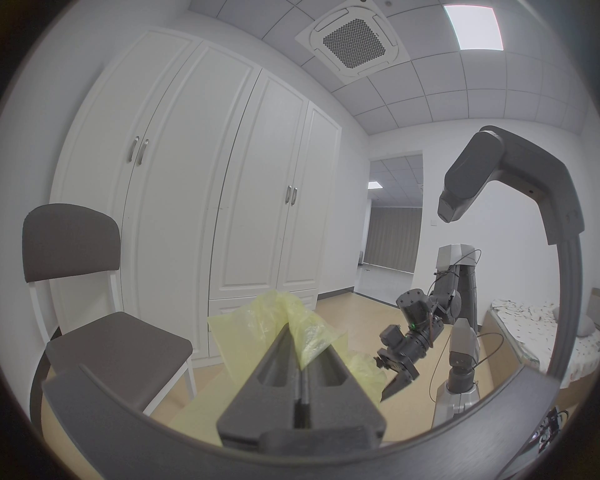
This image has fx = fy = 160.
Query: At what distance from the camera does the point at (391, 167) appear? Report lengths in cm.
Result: 349.1 centimeters
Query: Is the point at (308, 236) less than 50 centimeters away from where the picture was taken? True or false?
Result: false
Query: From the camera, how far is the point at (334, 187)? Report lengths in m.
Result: 1.199 meters
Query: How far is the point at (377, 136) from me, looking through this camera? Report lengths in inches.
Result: 98.7 inches
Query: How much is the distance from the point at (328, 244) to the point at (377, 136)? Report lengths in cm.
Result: 228.8 centimeters
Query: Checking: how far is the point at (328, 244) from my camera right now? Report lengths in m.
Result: 2.128 meters
